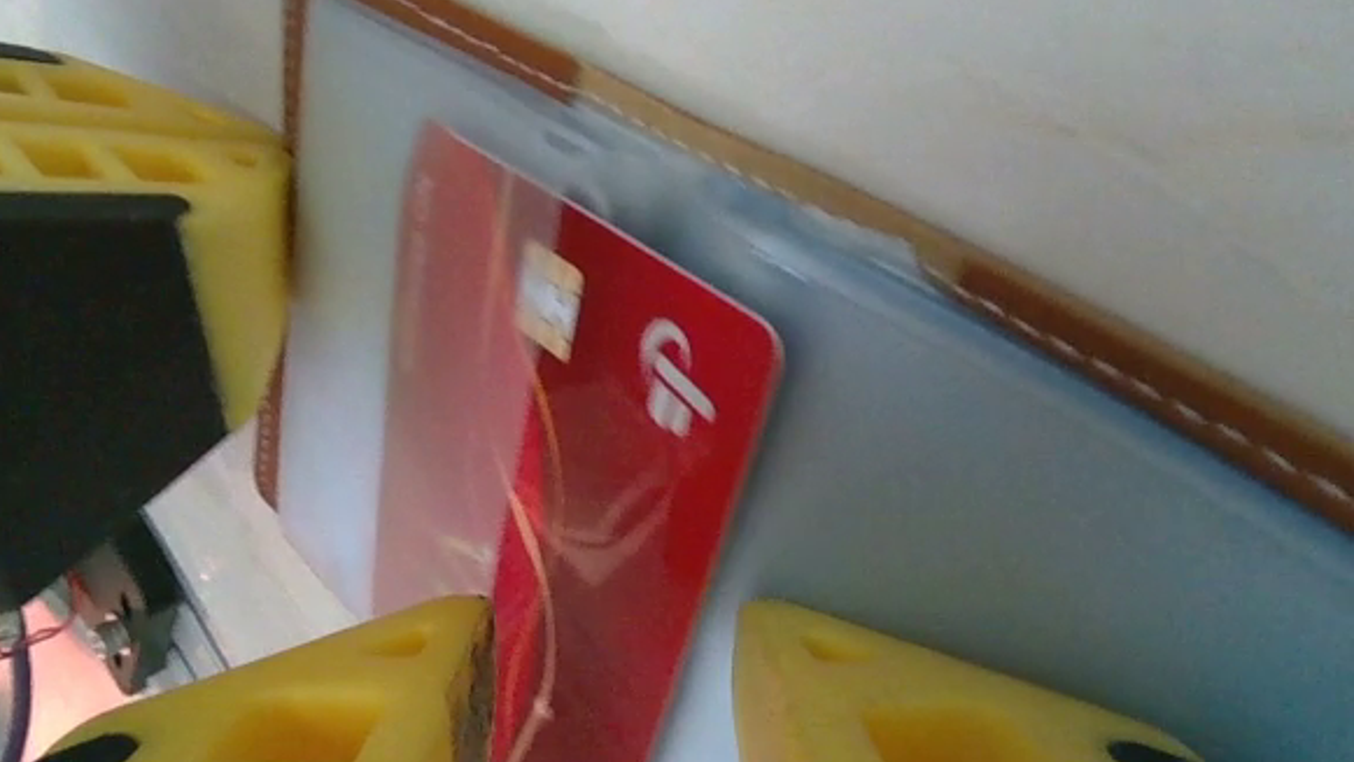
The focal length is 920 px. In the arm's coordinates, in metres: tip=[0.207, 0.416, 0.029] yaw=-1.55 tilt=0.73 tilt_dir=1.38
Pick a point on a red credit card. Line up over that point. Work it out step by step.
Red credit card: pixel (609, 453)
Going straight down, the gripper lands at: (684, 590)
Gap right in the image ≈ -0.012 m
Gap up in the image ≈ 0.013 m
Image right, in the arm's axes = (cos(yaw), sin(yaw)) = (cos(-1.55), sin(-1.55)) = (0.021, -1.000)
Image up, in the arm's axes = (-sin(yaw), cos(yaw)) = (1.000, 0.021)
Move = gap right × image right + gap up × image up = -0.012 × (0.021, -1.000) + 0.013 × (1.000, 0.021) = (0.013, 0.012) m
Goal = tip + move = (0.207, 0.416) + (0.013, 0.012) = (0.220, 0.428) m
Length of the move = √(0.013² + 0.012²) = 0.018 m
Lined up to begin with (within 0.02 m)? 0.018 < 0.02, so yes
